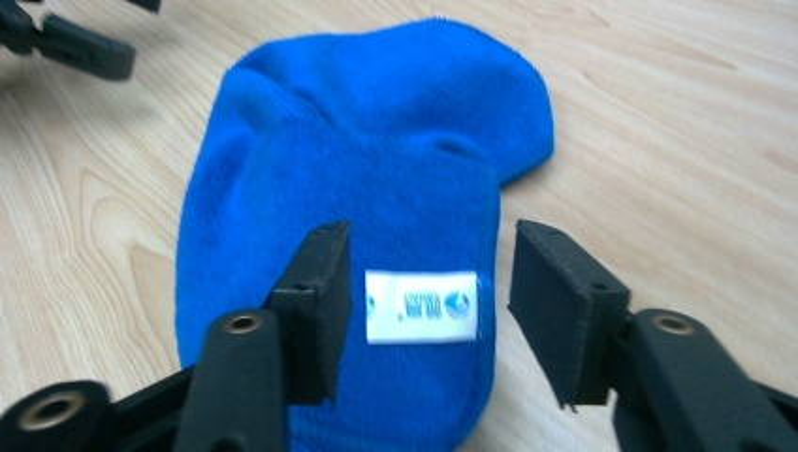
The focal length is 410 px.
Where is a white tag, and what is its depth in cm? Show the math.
Pixel: (422, 306)
Endpoints: (366, 307), (477, 307)
Apparent size = 477 - 366 = 111 px
Real size ≈ 3.4 cm
Depth = focal length · real size / apparent size = 410 · 3.4 / 111 = 12.6 cm
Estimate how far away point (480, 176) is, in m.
0.14
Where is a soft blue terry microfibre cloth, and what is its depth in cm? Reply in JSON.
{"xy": [375, 127], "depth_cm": 18.6}
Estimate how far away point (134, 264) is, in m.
0.18
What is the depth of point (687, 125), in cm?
19.4
